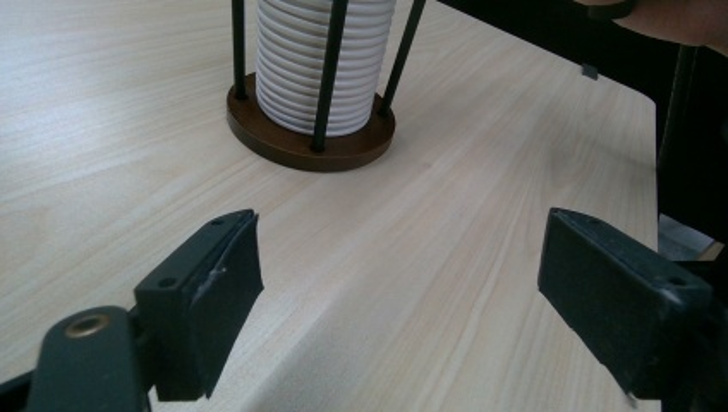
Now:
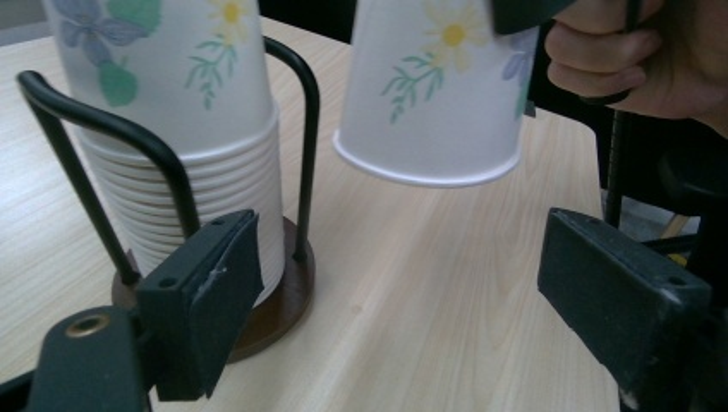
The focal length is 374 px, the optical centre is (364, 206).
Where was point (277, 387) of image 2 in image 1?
[359, 195]
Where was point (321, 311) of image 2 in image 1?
[397, 159]
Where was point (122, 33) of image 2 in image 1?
out of view
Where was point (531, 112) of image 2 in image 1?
[592, 75]
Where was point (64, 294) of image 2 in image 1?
[186, 100]
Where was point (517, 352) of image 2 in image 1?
hidden
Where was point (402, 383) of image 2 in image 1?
[465, 219]
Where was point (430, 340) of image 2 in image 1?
[490, 199]
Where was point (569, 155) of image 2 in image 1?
[627, 113]
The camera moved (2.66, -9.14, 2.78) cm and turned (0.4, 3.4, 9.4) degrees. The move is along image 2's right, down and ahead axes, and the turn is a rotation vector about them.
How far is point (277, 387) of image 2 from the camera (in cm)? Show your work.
Match in image 1: (359, 195)
Lens distortion: small
Corrected for the turn = (359, 195) rotated by (-0.4, -3.4, -9.4) degrees = (335, 200)
Shift in y = 200 − 387 = -187 px
Pixels from centre = 200 − 206 = -6 px
Depth = (focal length × move down − pixels from centre × move ahead) / shift = (374 × (-9.14) − (-6) × 2.78) / (-187) = (-3418.36 − (-16.68)) / (-187) = -3401.68 / (-187) = 18.2 cm
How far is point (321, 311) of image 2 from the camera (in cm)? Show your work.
Match in image 1: (397, 159)
Lens distortion: small
Corrected for the turn = (397, 159) rotated by (-0.4, -3.4, -9.4) degrees = (367, 159)
Shift in y = 159 − 311 = -152 px
Pixels from centre = 159 − 206 = -47 px
Depth = (focal length × move down − pixels from centre × move ahead) / shift = (374 × (-9.14) − (-47) × 2.78) / (-152) = (-3418.36 − (-130.66)) / (-152) = -3287.7 / (-152) = 21.6 cm
